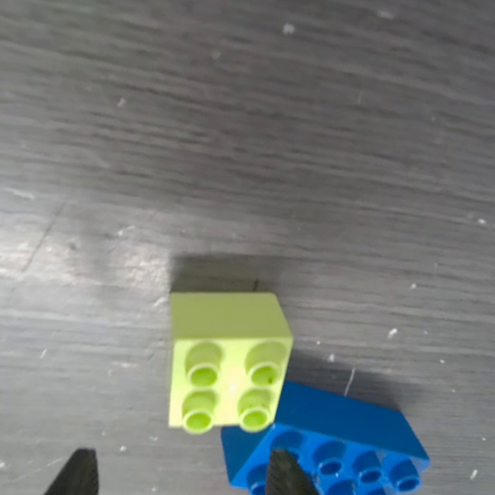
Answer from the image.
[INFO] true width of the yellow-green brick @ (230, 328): 30 millimetres
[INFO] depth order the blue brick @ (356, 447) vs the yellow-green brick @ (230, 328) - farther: the blue brick
